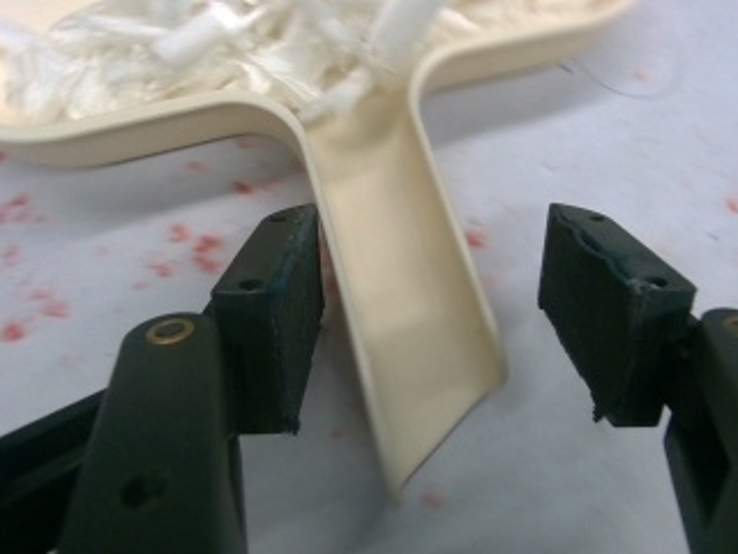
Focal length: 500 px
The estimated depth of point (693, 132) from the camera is 13cm.
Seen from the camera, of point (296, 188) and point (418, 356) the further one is point (296, 188).
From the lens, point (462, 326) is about 10cm away.
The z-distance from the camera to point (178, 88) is 10cm.
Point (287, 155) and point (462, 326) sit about 6cm from each other.
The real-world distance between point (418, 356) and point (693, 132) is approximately 10cm.
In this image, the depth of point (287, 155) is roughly 12cm.
